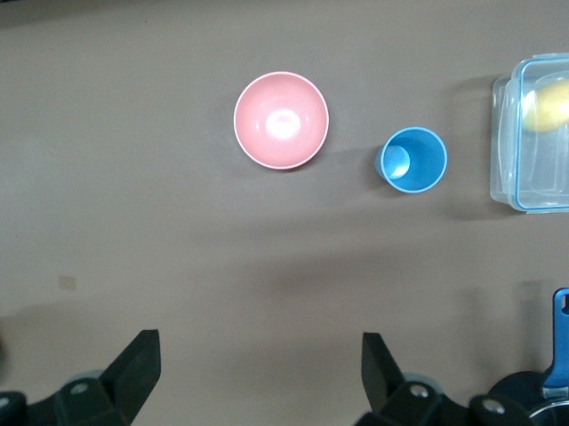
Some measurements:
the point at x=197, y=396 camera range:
60.3cm
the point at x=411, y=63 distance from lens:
52.5cm
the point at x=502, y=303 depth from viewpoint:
56.2cm
